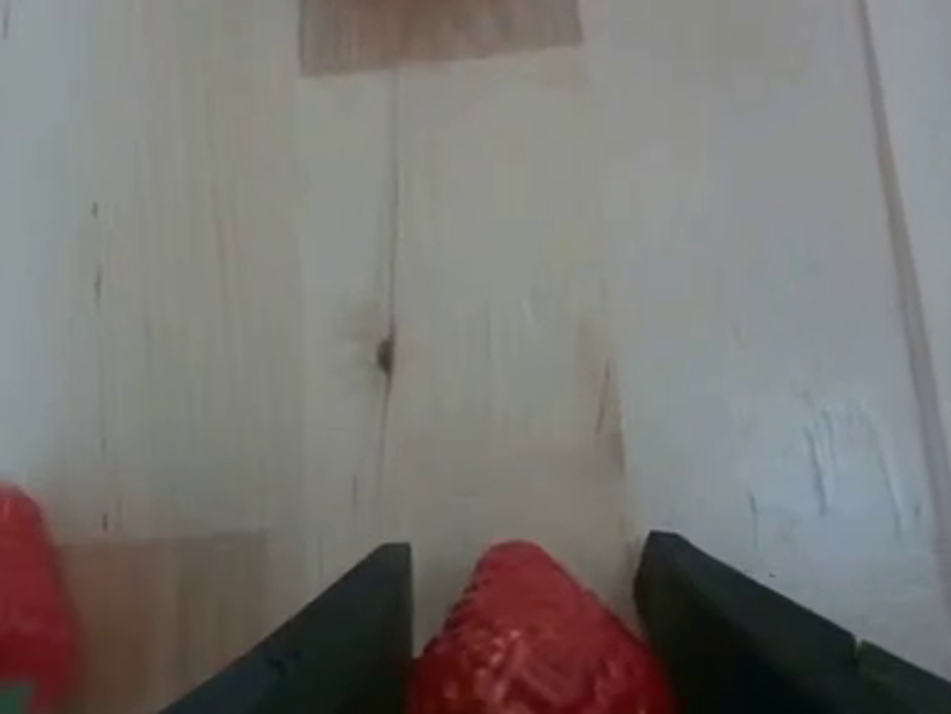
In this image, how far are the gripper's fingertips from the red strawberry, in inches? Approx. 1.1 in.
